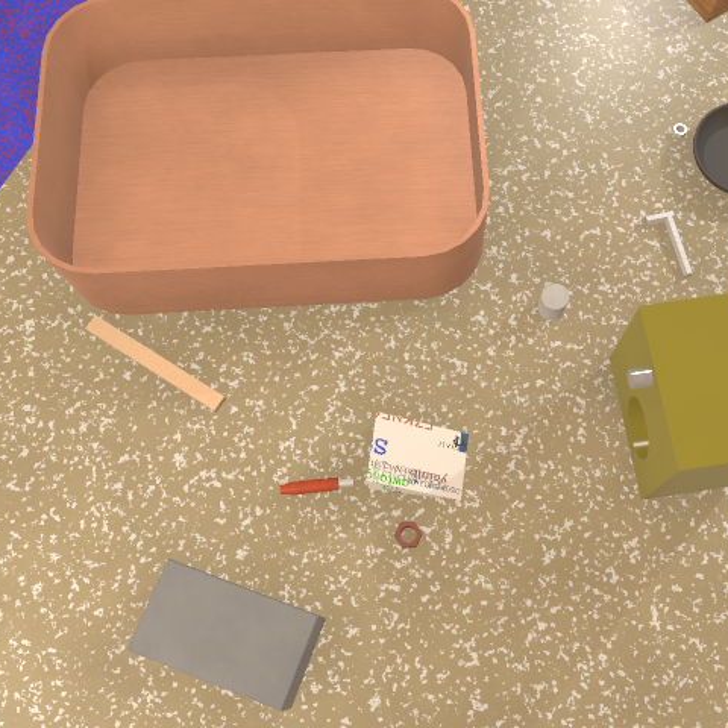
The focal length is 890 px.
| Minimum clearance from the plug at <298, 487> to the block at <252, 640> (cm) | 6.3 |
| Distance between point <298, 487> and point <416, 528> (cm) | 8.3 |
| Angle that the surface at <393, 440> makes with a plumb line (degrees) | 65 |
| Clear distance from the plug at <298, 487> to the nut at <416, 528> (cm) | 4.0 |
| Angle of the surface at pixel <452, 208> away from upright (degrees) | 90 |
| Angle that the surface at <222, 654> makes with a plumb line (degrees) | 90 |
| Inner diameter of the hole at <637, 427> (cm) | 4.2 |
